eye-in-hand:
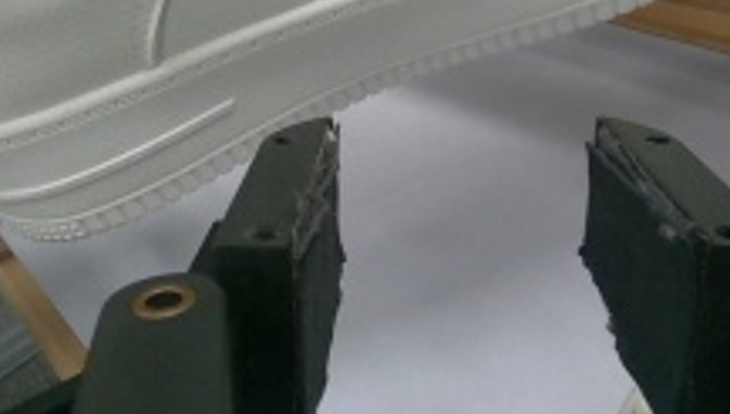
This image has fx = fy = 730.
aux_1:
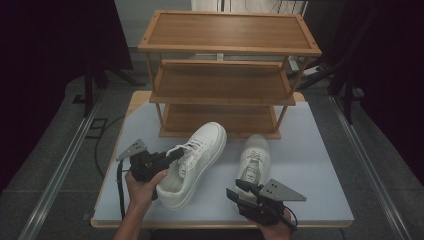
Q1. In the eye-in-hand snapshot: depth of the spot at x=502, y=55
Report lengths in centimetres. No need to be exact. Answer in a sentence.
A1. Seen from the camera, the spot at x=502, y=55 lies at a depth of 38 centimeters.

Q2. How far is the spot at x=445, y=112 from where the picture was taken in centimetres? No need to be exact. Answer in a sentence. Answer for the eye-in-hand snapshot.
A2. Seen from the camera, the spot at x=445, y=112 lies at a depth of 36 centimeters.

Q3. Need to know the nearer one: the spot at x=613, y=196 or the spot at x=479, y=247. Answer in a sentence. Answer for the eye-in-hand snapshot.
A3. Looking at the spot at x=613, y=196 and the spot at x=479, y=247, the camera sits closer to the spot at x=613, y=196.

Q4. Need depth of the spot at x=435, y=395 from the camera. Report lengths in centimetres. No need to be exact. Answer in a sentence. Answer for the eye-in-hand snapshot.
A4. Relative to the camera, the spot at x=435, y=395 sits at a depth of 24 centimeters.

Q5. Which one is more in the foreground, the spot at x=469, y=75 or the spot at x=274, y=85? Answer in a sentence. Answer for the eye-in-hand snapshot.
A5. Of the spot at x=469, y=75 and the spot at x=274, y=85, the shallower in depth is the spot at x=274, y=85.

